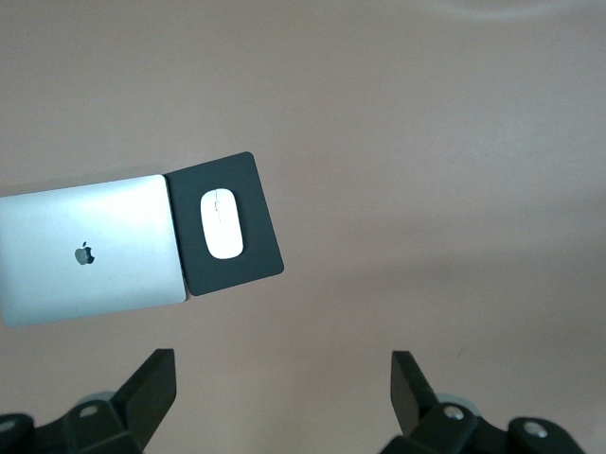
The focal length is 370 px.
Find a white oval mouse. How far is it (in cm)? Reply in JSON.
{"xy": [222, 223], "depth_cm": 58.8}
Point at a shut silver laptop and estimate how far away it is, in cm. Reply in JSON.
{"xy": [89, 251], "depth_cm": 58.6}
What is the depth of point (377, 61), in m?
0.592
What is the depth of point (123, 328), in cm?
61.0
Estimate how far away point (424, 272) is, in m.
0.623
